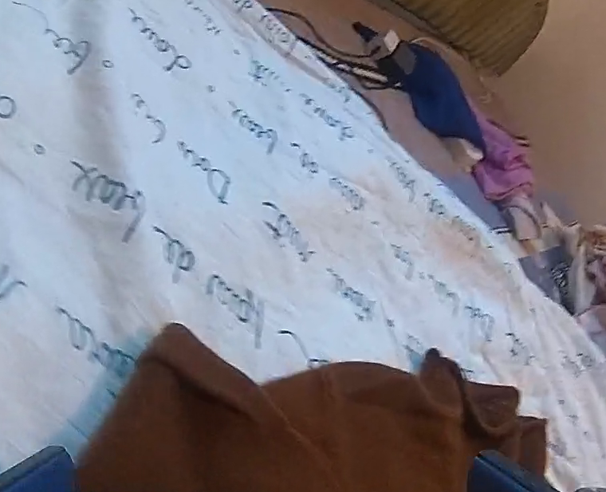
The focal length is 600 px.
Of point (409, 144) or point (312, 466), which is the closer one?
point (312, 466)

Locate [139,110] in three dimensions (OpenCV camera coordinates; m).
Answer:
(-0.078, -0.067, 0.277)

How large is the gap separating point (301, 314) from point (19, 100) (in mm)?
176

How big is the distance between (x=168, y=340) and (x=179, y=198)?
8.0 centimetres

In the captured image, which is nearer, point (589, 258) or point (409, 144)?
point (409, 144)

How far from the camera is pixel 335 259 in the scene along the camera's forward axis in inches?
14.22

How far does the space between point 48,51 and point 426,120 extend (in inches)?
29.79

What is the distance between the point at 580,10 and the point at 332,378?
2241mm

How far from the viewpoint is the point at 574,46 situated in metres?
2.02

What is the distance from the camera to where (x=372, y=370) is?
0.32 m

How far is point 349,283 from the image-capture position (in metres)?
0.36

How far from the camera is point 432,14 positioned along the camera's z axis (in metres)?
1.48

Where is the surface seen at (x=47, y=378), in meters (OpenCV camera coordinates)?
(-0.082, 0.041, 0.175)

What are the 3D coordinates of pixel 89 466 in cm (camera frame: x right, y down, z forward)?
(-6.6, 6.8, 16.7)

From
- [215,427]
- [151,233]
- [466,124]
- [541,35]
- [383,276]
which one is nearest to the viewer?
[215,427]

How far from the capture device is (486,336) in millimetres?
470

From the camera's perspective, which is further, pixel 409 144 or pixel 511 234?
pixel 511 234

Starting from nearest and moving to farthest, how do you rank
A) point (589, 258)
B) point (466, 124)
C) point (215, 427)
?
point (215, 427), point (466, 124), point (589, 258)

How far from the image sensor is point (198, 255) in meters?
0.27

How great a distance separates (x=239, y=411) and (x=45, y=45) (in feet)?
0.61

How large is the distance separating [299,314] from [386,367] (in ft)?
0.20

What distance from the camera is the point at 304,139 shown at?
15.33 inches

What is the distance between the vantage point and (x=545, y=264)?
1081 mm
